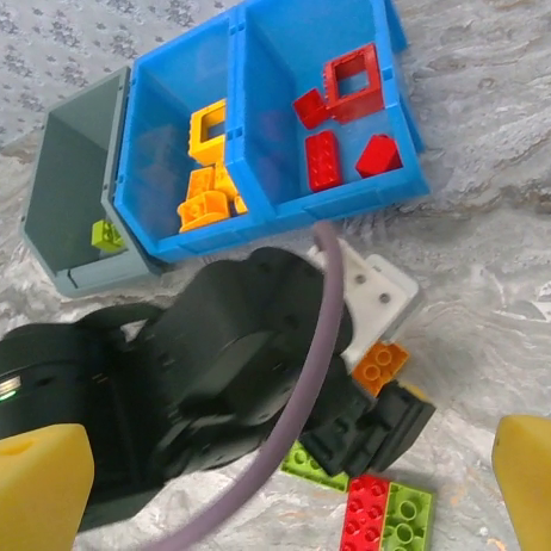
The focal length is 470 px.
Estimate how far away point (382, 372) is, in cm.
38.8
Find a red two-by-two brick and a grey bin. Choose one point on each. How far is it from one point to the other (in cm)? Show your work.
Red two-by-two brick: pixel (369, 491), depth ≈ 36.2 cm
Grey bin: pixel (79, 150), depth ≈ 64.9 cm
Gap in the image plane ≈ 49.0 cm
Depth gap = 64.9 − 36.2 = 28.7 cm
Total distance = √(gap in the image plane² + depth gap²) = √(49.0² + 28.7²) = 56.8 cm
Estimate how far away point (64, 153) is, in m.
0.625
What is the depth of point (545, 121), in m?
0.408
